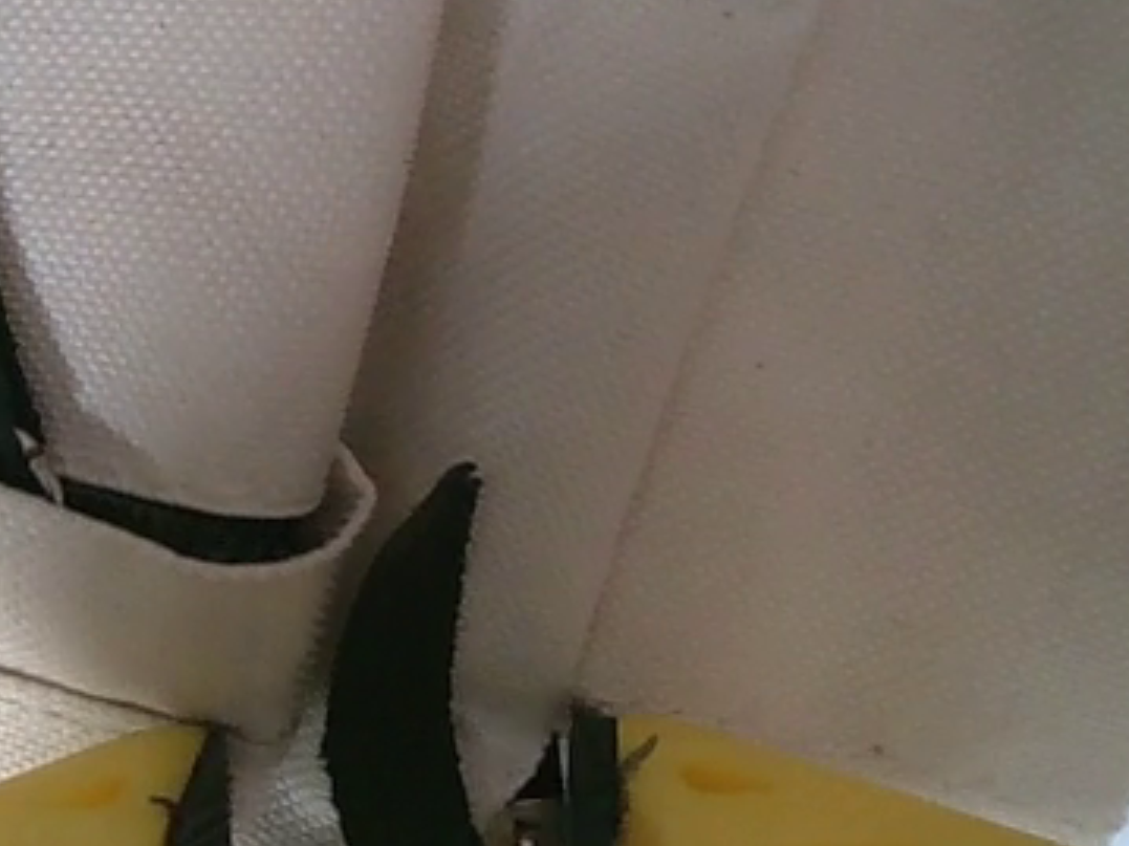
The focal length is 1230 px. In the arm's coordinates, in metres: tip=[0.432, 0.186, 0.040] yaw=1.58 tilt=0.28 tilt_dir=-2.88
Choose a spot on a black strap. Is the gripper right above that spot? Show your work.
Black strap: pixel (410, 753)
Going straight down, the gripper lands at: (402, 777)
Error right in the image ≈ 0.000 m
Error up in the image ≈ 0.002 m
Image right, in the arm's axes = (cos(yaw), sin(yaw)) = (cos(1.58), sin(1.58)) = (-0.009, 1.000)
Image up, in the arm's axes = (-sin(yaw), cos(yaw)) = (-1.000, -0.009)
Move = error right * image right + error up * image up = 0.000 * (-0.009, 1.000) + 0.002 * (-1.000, -0.009) = (-0.002, 0.000) m
Goal = tip + move = (0.432, 0.186) + (-0.002, 0.000) = (0.430, 0.186) m
Distance to move = sqrt((-0.002)^2 + 0.000^2) = 0.002 m
Lined up (within 0.02 m)? 0.002 < 0.02, so yes
